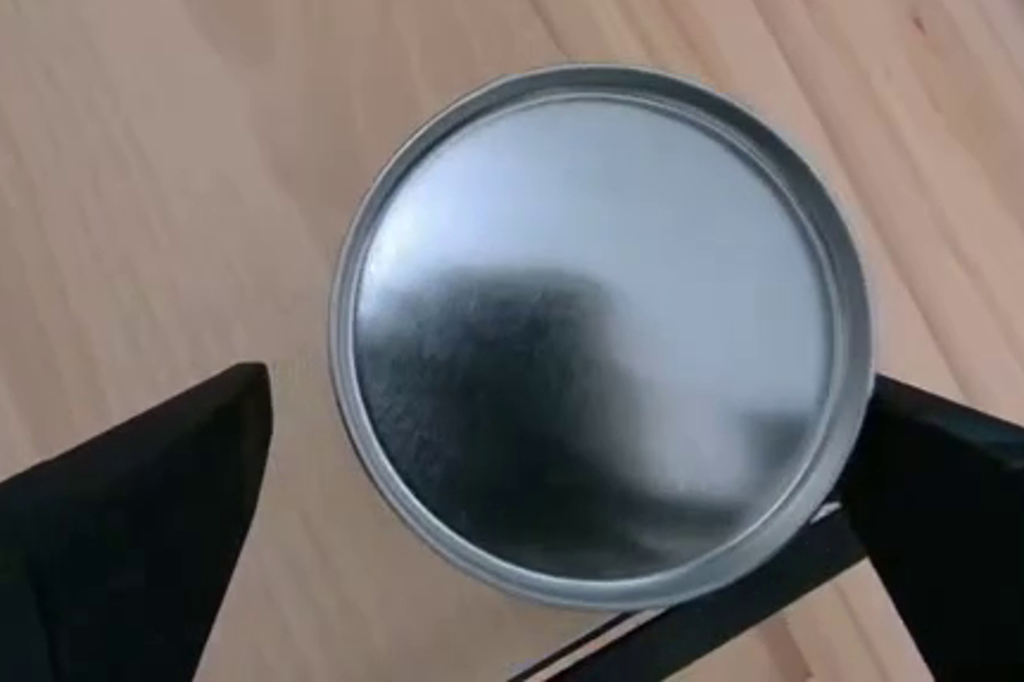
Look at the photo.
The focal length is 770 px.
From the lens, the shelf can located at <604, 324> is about 9.2 centimeters away.
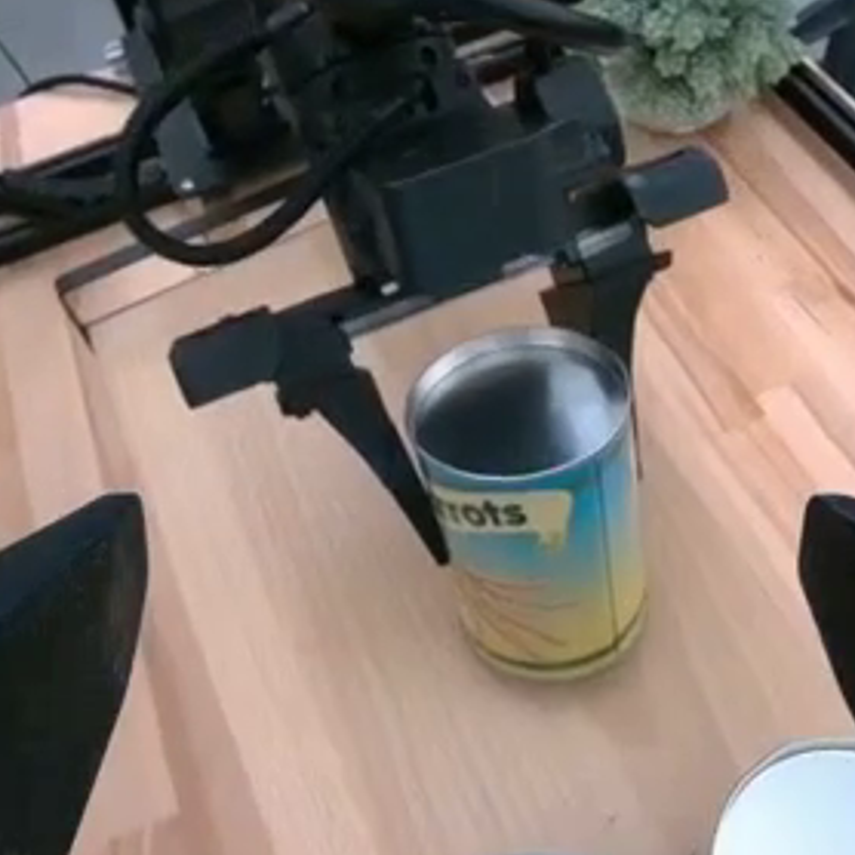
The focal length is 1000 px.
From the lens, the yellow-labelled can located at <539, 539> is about 31.3 centimeters away.
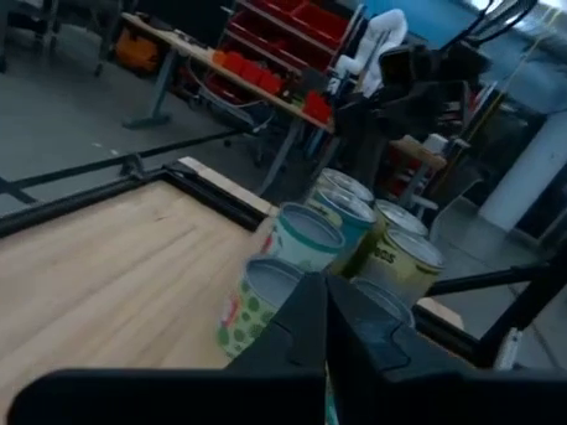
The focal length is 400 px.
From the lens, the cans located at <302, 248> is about 31.7 centimeters away.
